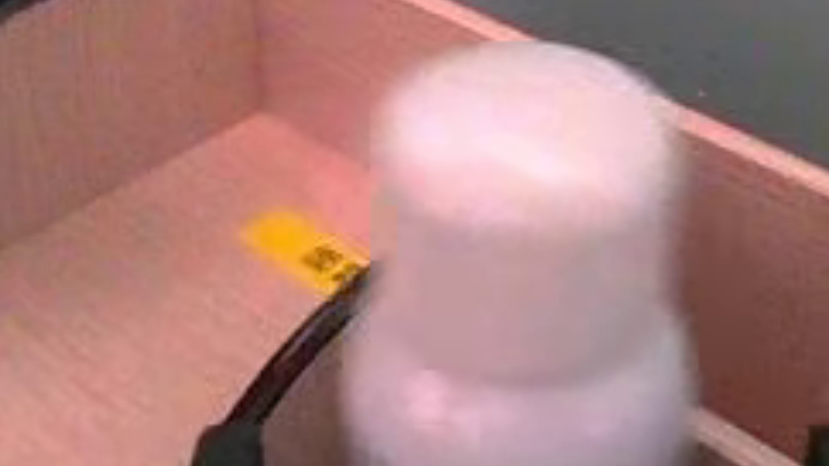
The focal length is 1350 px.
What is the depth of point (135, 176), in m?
0.32
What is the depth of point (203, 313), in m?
0.28
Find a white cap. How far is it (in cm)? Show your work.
Pixel: (522, 152)
Edges: (518, 379), (532, 43)
Size in the image = sqrt((532 - 518)^2 + (379 - 43)^2) = 336 px
Actual size ≈ 3.9 cm
Distance = focal length * actual size / size in the image = 1350 * 3.9 / 336 = 15.7 cm
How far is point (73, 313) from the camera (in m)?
0.28
